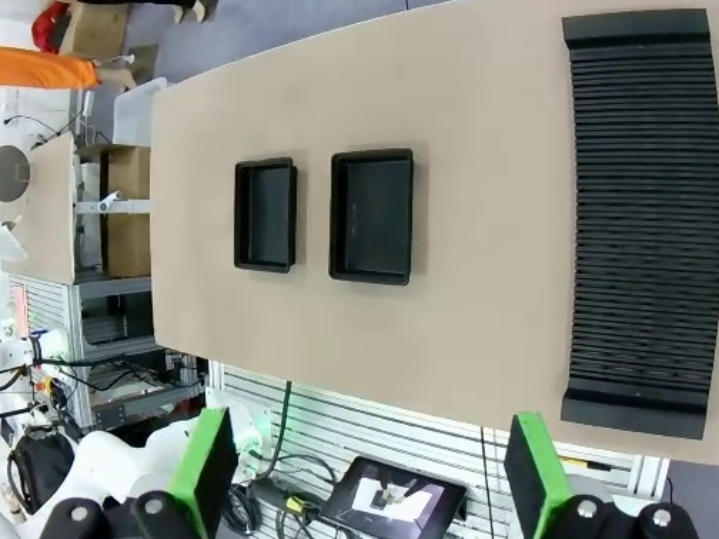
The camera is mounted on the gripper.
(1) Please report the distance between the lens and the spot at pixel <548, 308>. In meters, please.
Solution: The distance between the lens and the spot at pixel <548, 308> is 0.611 m.
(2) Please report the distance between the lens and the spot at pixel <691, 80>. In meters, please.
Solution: The distance between the lens and the spot at pixel <691, 80> is 0.462 m.
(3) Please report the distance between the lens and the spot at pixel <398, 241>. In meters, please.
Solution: The distance between the lens and the spot at pixel <398, 241> is 0.735 m.
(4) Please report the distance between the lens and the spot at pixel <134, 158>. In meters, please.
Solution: The distance between the lens and the spot at pixel <134, 158> is 2.136 m.
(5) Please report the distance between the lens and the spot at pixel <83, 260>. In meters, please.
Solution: The distance between the lens and the spot at pixel <83, 260> is 2.426 m.
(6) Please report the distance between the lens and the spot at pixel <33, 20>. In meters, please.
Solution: The distance between the lens and the spot at pixel <33, 20> is 2.792 m.
